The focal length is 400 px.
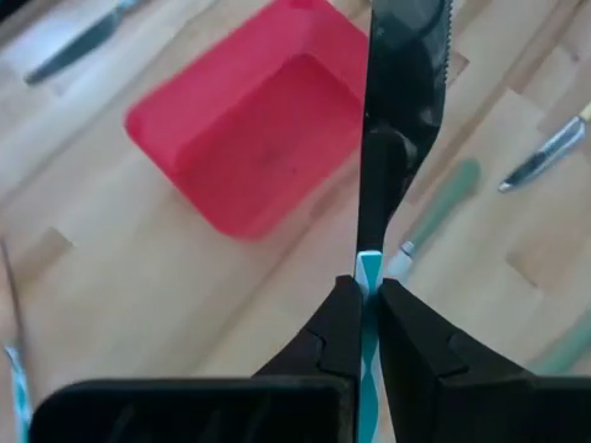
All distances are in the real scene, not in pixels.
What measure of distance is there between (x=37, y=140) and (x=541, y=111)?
0.455 meters

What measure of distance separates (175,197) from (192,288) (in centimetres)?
7.9

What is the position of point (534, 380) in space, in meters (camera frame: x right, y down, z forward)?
(0.022, 0.015, 0.034)

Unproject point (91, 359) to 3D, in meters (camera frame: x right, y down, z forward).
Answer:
(-0.155, 0.106, 0.319)

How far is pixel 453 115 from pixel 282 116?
15.7cm

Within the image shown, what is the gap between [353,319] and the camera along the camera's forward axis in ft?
0.255

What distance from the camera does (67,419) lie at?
3.7 cm

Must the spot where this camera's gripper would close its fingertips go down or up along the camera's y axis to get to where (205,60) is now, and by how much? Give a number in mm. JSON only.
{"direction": "up", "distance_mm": 143}

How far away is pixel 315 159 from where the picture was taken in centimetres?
35.1

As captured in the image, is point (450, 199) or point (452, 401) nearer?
point (452, 401)

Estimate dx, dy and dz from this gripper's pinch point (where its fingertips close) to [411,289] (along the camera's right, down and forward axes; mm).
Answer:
(75, 36, 211)

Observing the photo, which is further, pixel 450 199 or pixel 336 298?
pixel 450 199

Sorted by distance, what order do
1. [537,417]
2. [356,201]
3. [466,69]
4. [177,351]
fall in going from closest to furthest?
[537,417], [177,351], [356,201], [466,69]

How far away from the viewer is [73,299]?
33.1cm

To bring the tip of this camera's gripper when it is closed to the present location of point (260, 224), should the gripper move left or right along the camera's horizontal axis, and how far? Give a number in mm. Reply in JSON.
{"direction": "left", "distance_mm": 49}

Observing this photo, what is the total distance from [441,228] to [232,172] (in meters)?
0.186

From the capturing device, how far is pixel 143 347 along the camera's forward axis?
31.9 centimetres

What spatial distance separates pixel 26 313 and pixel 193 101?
21.4 centimetres

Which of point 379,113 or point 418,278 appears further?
point 418,278

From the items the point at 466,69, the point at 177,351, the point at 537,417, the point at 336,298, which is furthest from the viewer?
the point at 466,69

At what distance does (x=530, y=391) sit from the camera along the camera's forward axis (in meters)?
0.034

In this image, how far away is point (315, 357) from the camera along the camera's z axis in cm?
6.3

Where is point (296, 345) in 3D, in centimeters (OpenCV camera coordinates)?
(0.0, 2.1, 6.8)

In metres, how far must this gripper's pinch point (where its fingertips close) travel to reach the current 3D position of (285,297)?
0.221

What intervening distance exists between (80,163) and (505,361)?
37.7 centimetres

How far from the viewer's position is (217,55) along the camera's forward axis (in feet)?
1.049

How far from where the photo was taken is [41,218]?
0.349 meters
